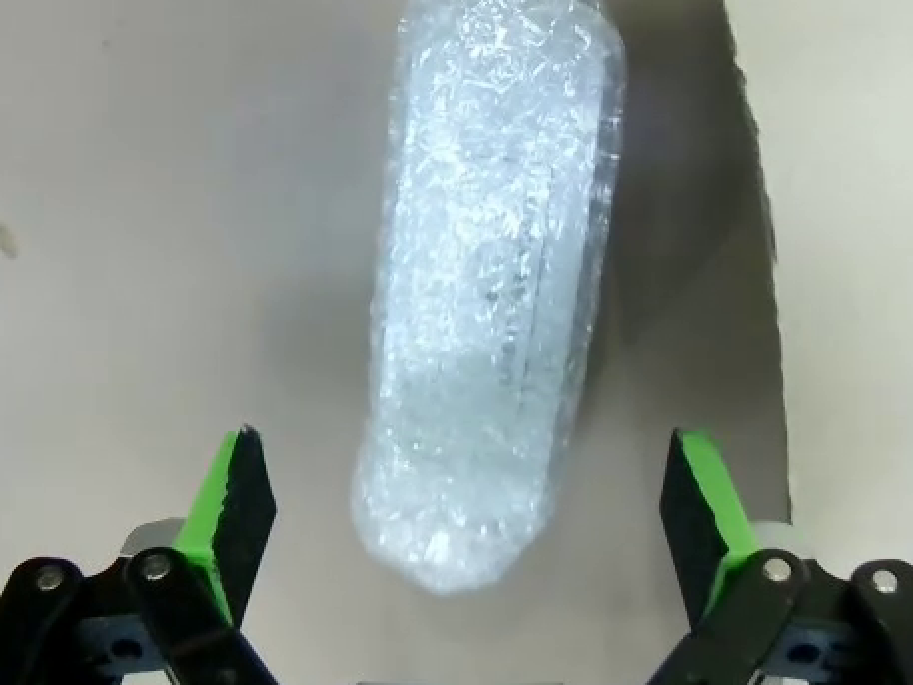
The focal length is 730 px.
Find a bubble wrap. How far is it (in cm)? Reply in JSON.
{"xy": [510, 54], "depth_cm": 15.7}
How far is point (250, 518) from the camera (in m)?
0.12
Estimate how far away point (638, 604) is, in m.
0.26
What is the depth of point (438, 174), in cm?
16.5
